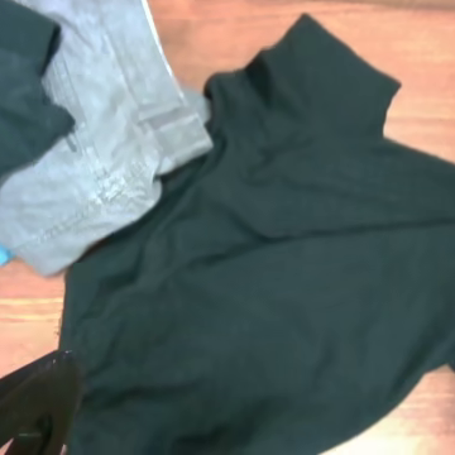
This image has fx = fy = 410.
Input: The black fabric at (333, 266) — left of the gripper or not?
Output: No
Input: Is the grey cloth at (68, 200) to the gripper's left or to its right? Use a full sentence.
Output: The side of the gripper that the grey cloth at (68, 200) is on is the left.
Input: depth from camera for the black fabric at (333, 266)
No need to be exact. Use a full sentence.
Output: The distance between the lens and the black fabric at (333, 266) is 0.44 m.
